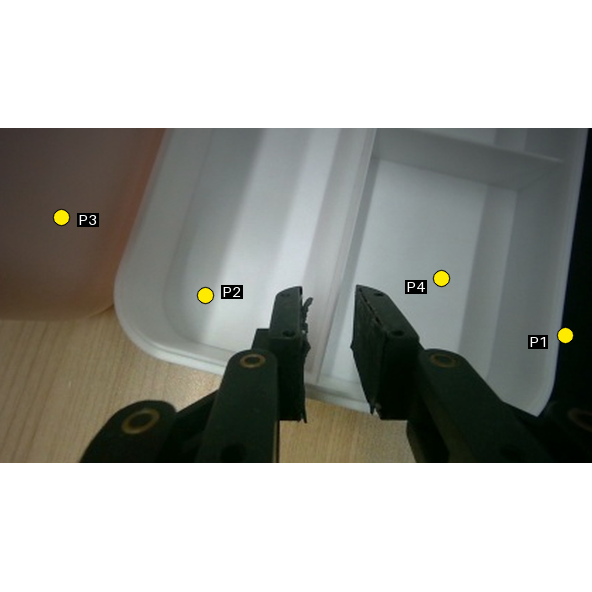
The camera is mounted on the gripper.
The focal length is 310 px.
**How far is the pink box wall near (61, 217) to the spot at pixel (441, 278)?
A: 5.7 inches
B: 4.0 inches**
A

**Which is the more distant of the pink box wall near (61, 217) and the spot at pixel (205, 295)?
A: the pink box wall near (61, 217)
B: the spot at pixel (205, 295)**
B

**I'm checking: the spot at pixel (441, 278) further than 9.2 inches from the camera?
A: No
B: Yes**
A

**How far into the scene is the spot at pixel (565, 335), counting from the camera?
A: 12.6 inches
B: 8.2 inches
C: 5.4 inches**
C

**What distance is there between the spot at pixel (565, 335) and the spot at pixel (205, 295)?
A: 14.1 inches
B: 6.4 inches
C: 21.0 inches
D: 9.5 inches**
B

